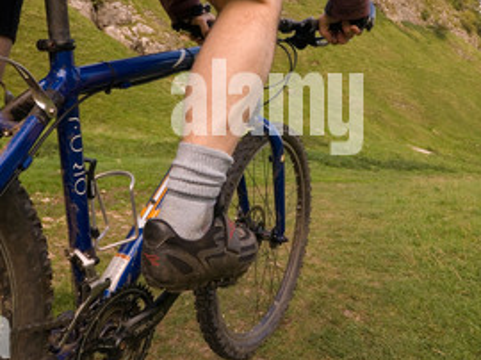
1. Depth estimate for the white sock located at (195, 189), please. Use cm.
95.5
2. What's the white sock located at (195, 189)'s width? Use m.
0.082
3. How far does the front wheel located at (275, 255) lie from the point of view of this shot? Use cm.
178.7
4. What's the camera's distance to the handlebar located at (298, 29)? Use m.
1.505
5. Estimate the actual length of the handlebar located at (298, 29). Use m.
0.508
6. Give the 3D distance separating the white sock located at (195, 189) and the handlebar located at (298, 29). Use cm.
68.2
